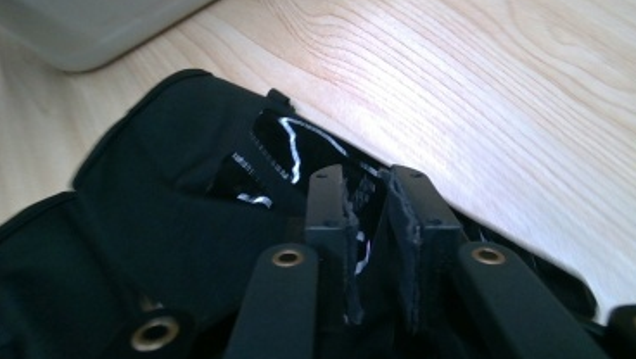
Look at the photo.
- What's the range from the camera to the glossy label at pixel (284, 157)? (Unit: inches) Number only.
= 6.1
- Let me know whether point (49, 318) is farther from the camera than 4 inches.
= Yep
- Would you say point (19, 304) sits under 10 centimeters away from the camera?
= Nope
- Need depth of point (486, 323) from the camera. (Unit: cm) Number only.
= 5.7
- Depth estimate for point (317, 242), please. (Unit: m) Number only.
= 0.076
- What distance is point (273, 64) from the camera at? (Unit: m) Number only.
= 0.194
